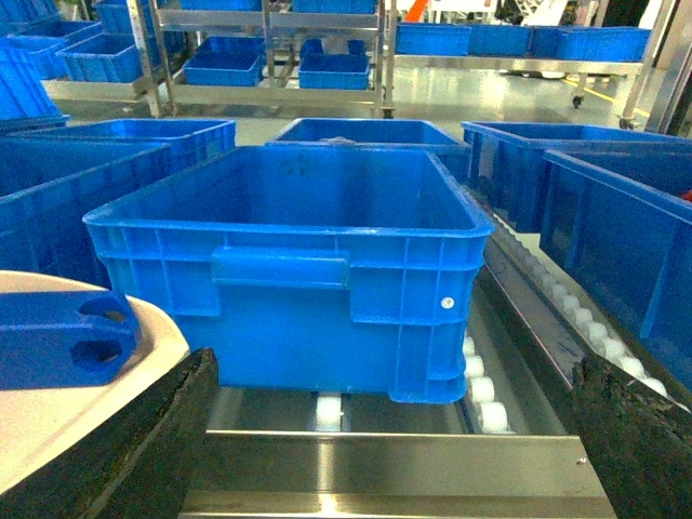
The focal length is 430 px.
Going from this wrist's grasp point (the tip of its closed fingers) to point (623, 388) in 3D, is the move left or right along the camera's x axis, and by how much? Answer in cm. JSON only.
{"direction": "right", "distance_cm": 4.4}

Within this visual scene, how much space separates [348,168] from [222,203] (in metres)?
0.222

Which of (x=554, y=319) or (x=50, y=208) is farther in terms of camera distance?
(x=554, y=319)

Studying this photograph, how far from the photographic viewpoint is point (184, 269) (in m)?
0.337

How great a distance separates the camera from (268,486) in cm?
34.2

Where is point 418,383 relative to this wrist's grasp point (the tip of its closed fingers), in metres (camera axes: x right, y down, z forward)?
(0.047, 0.075, 0.275)

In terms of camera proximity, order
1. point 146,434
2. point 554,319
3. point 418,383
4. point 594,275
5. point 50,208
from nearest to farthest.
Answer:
point 146,434 → point 418,383 → point 50,208 → point 554,319 → point 594,275

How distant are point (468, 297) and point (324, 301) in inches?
4.49

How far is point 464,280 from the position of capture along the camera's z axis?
1.097ft

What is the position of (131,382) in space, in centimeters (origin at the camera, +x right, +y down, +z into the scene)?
(-13.2, 6.6, 25.5)

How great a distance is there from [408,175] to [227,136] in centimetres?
53.6

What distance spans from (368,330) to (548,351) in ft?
0.692

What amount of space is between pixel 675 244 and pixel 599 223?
0.491ft

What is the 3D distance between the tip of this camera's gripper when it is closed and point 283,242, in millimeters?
234

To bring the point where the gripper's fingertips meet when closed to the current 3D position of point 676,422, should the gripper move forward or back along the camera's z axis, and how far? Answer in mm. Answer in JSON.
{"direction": "back", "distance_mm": 26}

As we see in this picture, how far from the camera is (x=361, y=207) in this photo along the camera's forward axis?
74.1 centimetres

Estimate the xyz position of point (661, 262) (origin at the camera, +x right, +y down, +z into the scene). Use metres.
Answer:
(0.326, -0.009, 0.457)

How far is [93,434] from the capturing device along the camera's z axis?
0.231 feet

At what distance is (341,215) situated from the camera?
74.6cm

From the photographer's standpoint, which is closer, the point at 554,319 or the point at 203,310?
the point at 203,310

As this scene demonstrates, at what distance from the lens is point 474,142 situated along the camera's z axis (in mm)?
1025

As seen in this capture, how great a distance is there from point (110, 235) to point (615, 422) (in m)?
0.347

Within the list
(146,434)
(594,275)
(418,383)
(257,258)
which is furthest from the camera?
(594,275)

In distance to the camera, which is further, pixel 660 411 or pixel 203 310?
pixel 203 310

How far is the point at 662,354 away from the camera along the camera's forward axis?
0.461 m

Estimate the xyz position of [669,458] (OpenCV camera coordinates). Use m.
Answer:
(0.053, 0.032, 0.072)

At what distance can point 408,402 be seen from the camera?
0.372 meters
